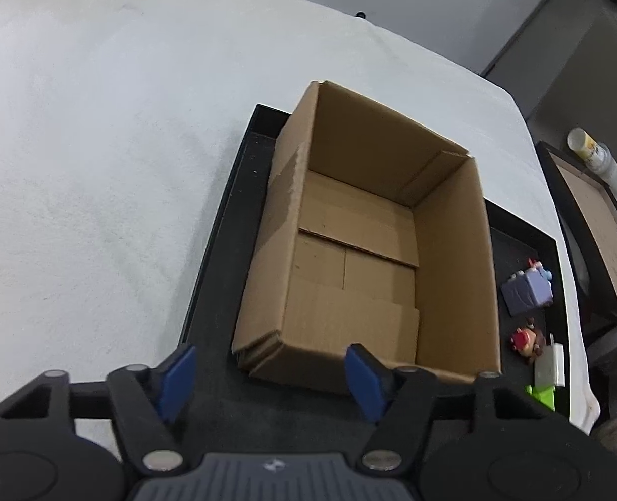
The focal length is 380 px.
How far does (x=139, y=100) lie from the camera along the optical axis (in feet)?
1.08

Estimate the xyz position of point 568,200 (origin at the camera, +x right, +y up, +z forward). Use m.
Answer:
(0.476, 0.094, 0.561)

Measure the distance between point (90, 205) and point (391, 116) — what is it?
0.25 m

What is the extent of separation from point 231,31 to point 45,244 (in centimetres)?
36.5

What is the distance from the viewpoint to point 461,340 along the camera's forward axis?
10.10 inches

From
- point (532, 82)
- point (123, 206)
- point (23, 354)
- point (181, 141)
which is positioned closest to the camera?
point (23, 354)

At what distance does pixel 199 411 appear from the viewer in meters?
0.22

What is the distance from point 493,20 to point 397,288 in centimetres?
159.9

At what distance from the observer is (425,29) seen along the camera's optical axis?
4.583 feet

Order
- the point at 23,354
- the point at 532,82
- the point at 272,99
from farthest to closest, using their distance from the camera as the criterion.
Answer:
the point at 532,82 > the point at 272,99 > the point at 23,354

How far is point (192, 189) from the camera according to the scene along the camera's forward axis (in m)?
0.30

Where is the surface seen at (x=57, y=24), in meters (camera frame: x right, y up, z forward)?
(-0.318, 0.304, 0.344)

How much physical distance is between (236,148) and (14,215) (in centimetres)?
20.7

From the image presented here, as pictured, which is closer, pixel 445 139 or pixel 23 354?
pixel 23 354

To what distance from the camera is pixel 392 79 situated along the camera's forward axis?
0.50 meters

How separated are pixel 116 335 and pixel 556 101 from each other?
0.93 metres

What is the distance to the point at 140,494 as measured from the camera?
46 mm

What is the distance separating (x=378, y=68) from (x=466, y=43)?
1.29m

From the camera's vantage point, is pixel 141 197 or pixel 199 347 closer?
pixel 199 347

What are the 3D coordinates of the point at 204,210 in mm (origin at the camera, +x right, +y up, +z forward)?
(-83, 33, 294)

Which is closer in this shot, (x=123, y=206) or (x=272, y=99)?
(x=123, y=206)

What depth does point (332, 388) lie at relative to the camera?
0.23 m

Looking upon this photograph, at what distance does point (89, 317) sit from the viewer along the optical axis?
0.738ft
